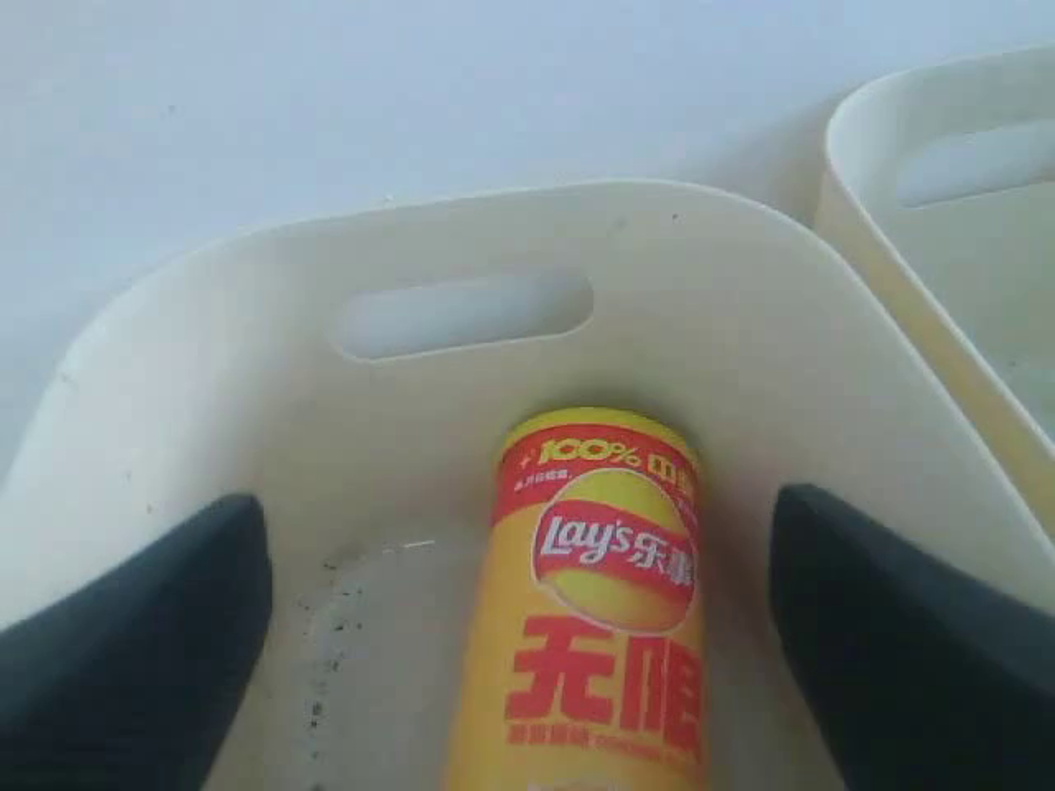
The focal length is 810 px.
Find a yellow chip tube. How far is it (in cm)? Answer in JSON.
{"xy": [600, 645], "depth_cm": 19.2}
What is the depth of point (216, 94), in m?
0.187
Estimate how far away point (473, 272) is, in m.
0.230
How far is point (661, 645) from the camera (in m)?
0.196
